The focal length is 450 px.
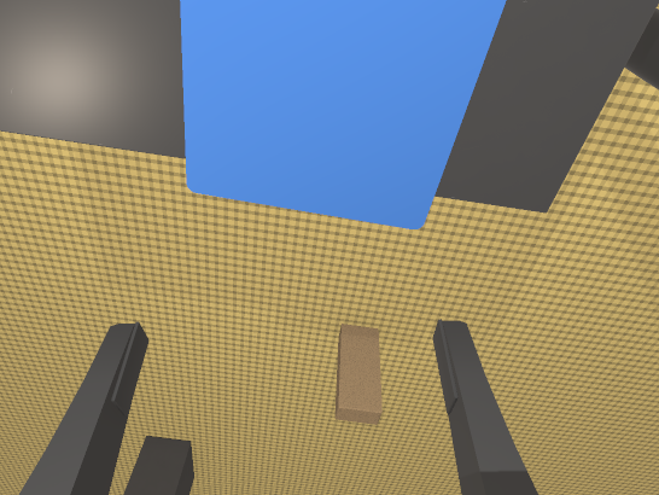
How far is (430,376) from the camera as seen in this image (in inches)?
74.96

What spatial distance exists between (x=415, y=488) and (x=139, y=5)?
2734 millimetres

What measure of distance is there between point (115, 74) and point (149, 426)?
228.6 cm

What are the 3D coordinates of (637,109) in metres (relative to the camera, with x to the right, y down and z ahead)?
(0.796, -0.356, 1.192)

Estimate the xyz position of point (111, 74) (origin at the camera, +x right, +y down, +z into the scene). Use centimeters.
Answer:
(-18.2, -14.4, 37.9)

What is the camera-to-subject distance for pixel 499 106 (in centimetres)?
38.1

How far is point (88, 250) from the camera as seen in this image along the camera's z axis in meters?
1.575

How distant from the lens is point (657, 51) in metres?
0.667

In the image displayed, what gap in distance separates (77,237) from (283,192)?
1370 mm

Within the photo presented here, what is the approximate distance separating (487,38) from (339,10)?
0.113 m

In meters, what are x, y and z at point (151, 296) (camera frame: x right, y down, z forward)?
(-0.672, 0.185, 1.698)

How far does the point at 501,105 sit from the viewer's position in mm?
380

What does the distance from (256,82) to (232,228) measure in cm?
114.2

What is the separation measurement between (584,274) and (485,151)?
4.418ft

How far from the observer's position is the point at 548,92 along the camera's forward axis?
0.372 meters

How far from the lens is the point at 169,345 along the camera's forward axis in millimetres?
1870

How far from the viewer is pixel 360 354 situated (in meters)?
1.627

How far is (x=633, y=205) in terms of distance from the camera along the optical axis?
53.71 inches
